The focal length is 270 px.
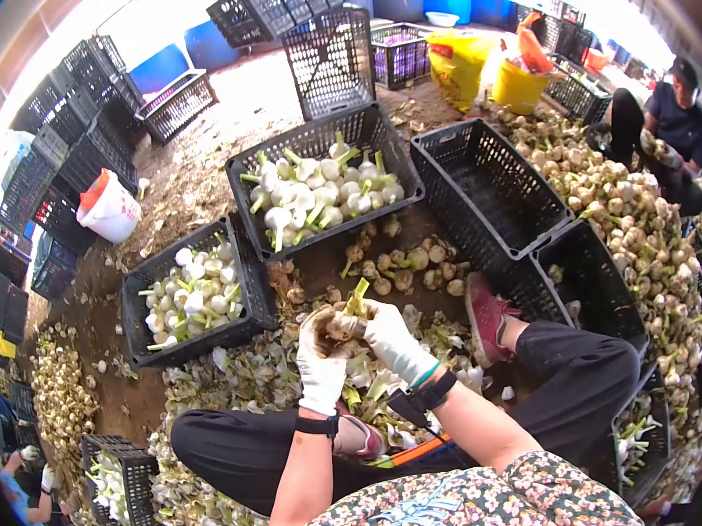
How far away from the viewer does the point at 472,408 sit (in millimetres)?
293

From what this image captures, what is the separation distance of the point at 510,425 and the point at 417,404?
139 millimetres

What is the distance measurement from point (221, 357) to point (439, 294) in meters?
0.66

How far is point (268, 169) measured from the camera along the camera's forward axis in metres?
0.66

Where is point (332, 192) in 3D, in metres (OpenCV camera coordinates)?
(-0.051, -0.187, 0.706)

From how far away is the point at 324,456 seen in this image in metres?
0.31

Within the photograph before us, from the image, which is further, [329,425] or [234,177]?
[234,177]

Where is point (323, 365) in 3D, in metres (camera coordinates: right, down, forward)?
(-0.039, 0.141, 0.354)

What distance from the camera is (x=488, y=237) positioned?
59.4 cm

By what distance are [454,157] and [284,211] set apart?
62.4cm

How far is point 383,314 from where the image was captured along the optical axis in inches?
14.98

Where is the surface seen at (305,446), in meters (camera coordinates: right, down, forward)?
(-0.063, 0.250, 0.303)

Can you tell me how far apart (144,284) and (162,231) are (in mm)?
263

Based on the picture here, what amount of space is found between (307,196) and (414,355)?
18.86 inches

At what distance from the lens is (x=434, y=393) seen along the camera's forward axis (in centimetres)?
31.5

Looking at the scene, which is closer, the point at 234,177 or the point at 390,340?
the point at 390,340

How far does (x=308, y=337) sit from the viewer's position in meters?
0.37

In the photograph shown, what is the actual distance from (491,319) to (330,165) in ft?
1.98

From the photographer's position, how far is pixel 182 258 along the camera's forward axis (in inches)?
25.81

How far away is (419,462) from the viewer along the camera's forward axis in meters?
0.42
